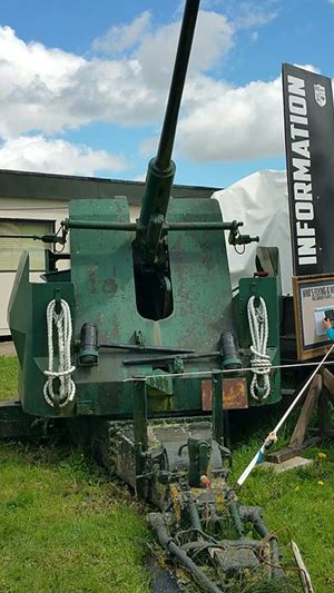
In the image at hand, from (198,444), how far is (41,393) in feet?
5.95

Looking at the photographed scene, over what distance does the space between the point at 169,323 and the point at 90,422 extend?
96cm

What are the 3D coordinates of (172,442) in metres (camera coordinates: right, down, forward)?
(0.03, 0.89, 4.66)

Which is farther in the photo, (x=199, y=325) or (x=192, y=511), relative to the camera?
(x=199, y=325)

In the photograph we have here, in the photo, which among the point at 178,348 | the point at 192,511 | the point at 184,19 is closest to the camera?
the point at 192,511

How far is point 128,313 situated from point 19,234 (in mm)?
10846

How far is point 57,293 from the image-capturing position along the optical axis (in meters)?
5.37

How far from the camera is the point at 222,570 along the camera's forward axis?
320 centimetres

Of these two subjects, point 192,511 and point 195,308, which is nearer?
point 192,511

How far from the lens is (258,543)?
132 inches

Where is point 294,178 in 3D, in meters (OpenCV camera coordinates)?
(1.16, -1.08, 6.84)

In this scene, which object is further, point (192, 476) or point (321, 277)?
point (321, 277)

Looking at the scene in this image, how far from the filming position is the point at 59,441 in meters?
6.47

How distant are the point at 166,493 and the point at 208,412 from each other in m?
1.46

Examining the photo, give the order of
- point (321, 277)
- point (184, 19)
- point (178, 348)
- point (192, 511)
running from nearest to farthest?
point (192, 511)
point (184, 19)
point (178, 348)
point (321, 277)

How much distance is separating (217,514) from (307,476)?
1.82 m

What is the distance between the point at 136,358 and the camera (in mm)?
5529

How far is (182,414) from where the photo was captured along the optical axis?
5524 mm

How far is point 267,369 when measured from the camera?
557cm

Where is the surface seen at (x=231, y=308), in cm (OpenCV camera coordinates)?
(51, 10, 605)

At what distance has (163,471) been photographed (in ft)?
14.0

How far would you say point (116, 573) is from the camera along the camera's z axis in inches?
149

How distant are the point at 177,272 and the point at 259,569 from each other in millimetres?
3208
